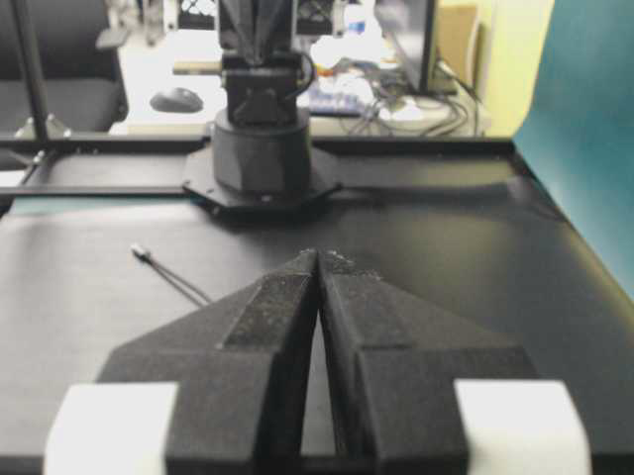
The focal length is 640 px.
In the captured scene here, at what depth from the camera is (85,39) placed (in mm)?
1816

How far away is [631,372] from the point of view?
48.0 centimetres

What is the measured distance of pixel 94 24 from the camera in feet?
5.91

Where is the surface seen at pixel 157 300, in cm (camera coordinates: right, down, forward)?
(-12.5, 4.3, 51.7)

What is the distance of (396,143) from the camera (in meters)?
0.80

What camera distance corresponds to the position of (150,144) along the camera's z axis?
0.79 meters

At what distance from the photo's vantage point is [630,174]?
1.790ft

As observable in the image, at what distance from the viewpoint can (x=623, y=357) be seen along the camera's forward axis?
0.49 meters

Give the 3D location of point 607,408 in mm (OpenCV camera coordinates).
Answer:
(205, 112, 446)

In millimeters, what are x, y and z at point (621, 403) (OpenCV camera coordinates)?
(217, 110, 452)

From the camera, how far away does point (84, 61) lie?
72.74 inches

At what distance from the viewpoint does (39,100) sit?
80.3cm
